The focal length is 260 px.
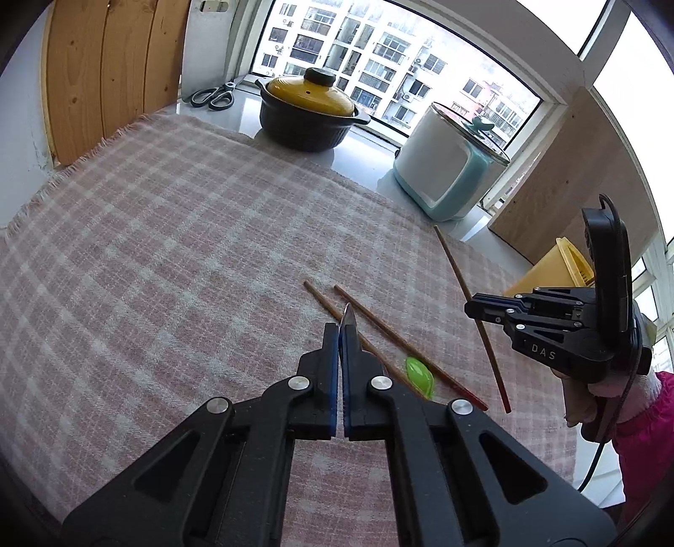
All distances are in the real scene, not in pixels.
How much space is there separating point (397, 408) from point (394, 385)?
1.1cm

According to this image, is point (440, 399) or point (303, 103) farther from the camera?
point (303, 103)

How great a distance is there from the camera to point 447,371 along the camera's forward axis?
24.0 cm

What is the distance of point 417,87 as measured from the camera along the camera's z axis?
450mm

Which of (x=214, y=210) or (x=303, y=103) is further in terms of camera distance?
(x=303, y=103)

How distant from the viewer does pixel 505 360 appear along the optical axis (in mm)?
281

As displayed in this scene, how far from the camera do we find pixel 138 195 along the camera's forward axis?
217 mm

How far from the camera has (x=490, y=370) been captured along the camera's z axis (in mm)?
262

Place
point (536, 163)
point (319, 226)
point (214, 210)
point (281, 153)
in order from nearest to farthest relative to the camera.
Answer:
1. point (214, 210)
2. point (319, 226)
3. point (281, 153)
4. point (536, 163)

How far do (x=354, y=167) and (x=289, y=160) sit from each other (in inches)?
4.48

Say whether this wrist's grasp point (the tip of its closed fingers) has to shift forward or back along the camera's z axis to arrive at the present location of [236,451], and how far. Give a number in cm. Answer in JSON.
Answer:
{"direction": "back", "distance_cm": 7.3}

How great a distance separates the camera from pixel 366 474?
0.509 feet

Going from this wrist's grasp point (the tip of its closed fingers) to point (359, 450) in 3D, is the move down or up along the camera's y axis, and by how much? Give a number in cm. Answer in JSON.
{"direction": "down", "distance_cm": 11.1}

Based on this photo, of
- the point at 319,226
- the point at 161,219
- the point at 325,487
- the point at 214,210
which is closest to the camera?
the point at 325,487

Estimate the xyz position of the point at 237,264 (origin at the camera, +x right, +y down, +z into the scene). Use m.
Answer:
(-0.091, -0.001, 0.224)

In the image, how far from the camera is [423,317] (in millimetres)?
271

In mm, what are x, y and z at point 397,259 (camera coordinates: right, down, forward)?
(72, -7, 308)

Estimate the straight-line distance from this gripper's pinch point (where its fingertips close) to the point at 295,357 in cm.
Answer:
8.4

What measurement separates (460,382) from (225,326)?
240 millimetres

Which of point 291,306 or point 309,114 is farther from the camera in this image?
point 309,114

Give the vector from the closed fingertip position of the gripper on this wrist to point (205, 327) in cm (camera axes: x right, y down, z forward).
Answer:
(-10.3, 1.3, 5.0)

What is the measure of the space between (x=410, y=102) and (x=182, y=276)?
55.6 centimetres

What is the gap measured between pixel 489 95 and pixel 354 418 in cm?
63.1

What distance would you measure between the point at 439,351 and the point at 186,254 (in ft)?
0.89

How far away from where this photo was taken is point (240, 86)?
0.47m

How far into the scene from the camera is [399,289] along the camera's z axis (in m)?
0.28

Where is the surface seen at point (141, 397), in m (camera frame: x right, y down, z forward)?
(-0.141, 0.095, 0.128)
